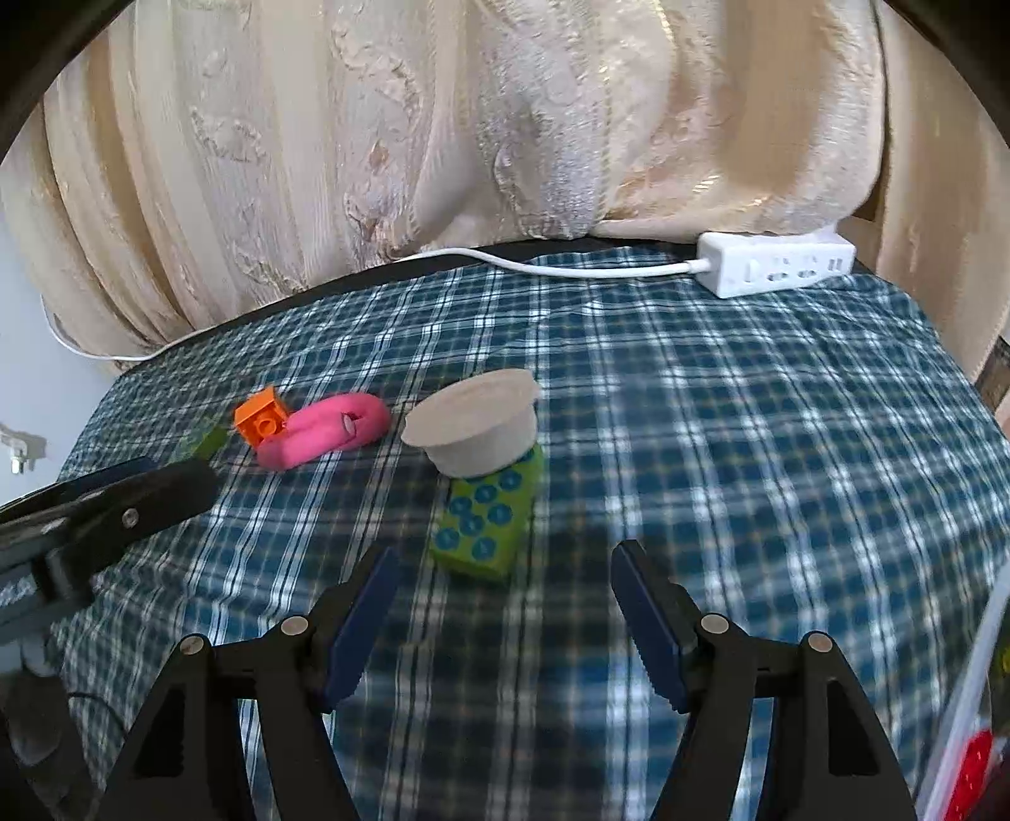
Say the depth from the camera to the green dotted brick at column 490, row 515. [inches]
5.8 in
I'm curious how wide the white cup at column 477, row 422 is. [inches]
1.9 in
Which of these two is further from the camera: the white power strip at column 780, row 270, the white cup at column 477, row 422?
the white power strip
